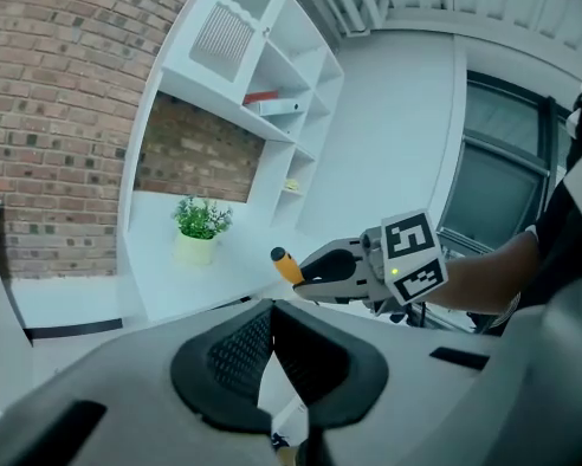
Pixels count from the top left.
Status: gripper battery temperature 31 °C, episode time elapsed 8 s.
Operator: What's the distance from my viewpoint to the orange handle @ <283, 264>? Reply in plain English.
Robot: Estimated at 8.8 inches.
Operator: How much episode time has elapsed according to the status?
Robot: The elapsed episode time is 8 s.
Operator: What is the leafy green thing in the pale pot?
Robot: It is a small potted plant.
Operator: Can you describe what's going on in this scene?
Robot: A person's arm reaches in from the right with a gripper device that carries black-and-white square markers, and it is near an orange and black object. Behind it is a white desk with shelves above, set against a brick wall, with a window on the right. Dark gripper fingers show at the bottom of the view.
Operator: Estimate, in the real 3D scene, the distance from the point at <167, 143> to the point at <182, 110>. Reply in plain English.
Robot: Roughly 6.8 inches in a straight line.
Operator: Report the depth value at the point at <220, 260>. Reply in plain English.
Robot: I'd estimate 21.1 inches.
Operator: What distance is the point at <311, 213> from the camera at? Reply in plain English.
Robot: The point at <311, 213> sits about 57.1 inches away.
